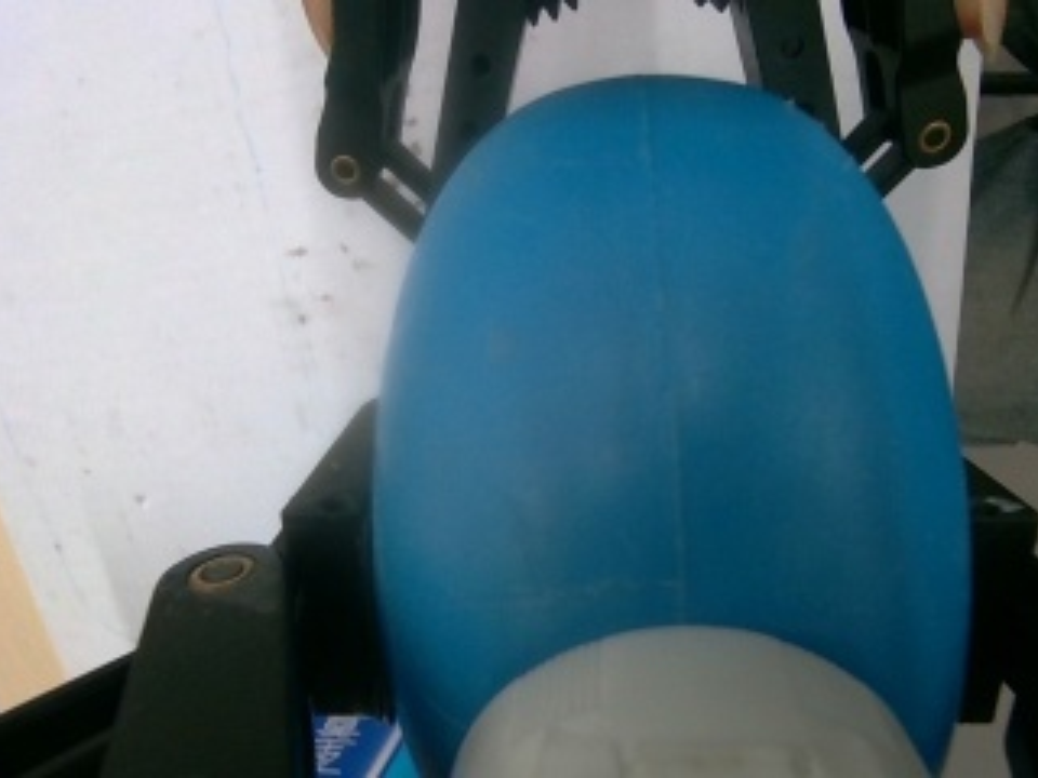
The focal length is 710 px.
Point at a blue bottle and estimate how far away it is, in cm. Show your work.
Position in the image: (669, 403)
Edges: (377, 427), (955, 427)
Apparent size = 955 - 377 = 578 px
True size ≈ 6.0 cm
Distance = focal length * true size / apparent size = 710 * 6.0 / 578 = 7.4 cm
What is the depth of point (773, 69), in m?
0.107
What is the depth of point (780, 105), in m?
0.080
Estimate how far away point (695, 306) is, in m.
0.069
